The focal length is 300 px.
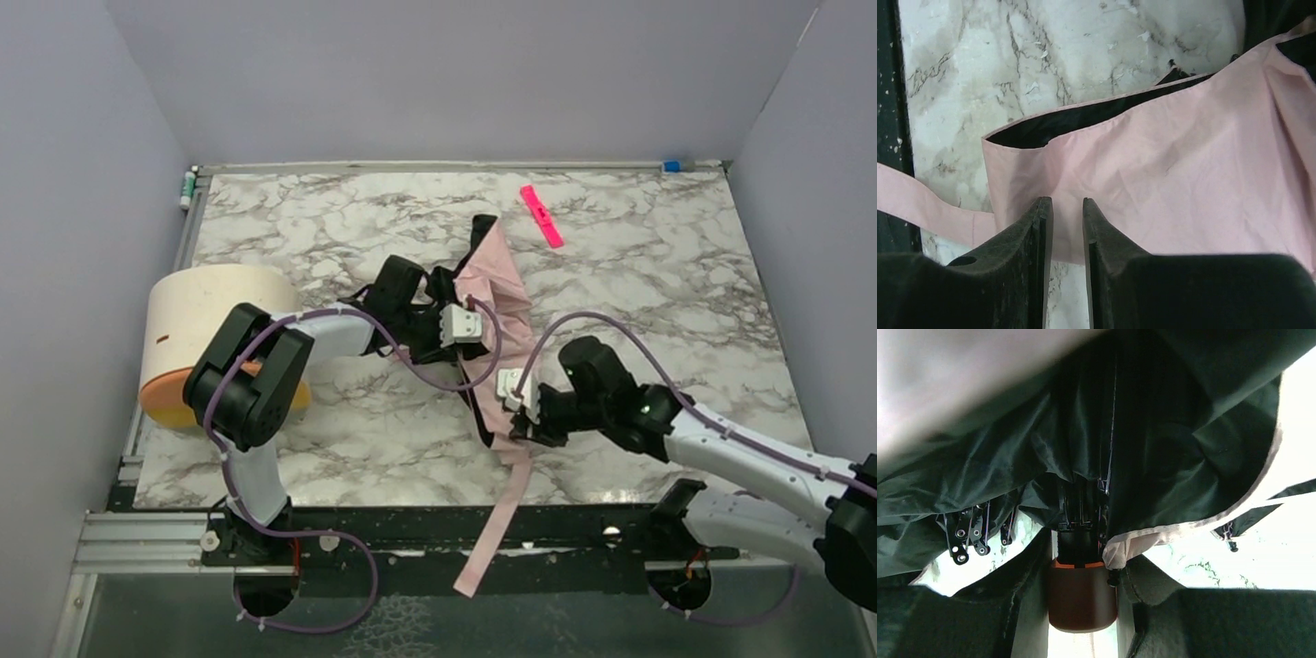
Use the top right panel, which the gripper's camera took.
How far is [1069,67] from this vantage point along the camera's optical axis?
8.56 inches

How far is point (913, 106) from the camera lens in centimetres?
20.0

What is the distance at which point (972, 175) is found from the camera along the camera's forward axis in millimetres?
205

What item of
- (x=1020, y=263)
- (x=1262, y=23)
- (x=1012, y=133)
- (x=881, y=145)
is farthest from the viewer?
(x=1262, y=23)

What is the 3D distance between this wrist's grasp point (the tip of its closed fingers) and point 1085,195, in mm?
15

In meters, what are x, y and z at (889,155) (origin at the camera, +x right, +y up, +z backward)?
(-0.144, 0.006, -0.197)

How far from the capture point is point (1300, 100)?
15.0 centimetres

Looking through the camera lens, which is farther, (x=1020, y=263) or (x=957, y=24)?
(x=957, y=24)

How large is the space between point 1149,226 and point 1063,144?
6.4 centimetres

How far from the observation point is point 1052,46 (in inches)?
8.50

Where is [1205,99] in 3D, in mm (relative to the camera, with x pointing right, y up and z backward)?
(59, 36, -165)

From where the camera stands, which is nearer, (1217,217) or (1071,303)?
(1217,217)

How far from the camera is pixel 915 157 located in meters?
0.199

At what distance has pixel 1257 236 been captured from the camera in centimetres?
16.5

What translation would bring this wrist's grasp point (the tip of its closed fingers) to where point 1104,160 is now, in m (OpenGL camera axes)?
(0.019, 0.022, -0.012)

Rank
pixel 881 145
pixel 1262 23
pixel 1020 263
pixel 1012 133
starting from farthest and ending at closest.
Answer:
1. pixel 1262 23
2. pixel 881 145
3. pixel 1012 133
4. pixel 1020 263

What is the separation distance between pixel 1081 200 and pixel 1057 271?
80mm

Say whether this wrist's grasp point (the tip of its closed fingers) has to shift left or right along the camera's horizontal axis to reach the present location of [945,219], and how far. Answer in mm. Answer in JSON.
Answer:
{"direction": "left", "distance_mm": 90}

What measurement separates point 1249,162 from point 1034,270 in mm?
129

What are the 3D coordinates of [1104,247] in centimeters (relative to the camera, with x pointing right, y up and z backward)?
(0.2, -2.3, -8.3)

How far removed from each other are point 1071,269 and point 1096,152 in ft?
0.326

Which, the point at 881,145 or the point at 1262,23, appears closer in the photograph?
the point at 881,145

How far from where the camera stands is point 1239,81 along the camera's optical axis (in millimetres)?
164

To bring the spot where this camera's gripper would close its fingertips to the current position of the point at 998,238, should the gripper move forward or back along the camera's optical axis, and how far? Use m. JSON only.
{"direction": "back", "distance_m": 0.058}

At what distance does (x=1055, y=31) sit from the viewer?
0.711ft

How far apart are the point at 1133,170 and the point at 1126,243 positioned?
76 millimetres
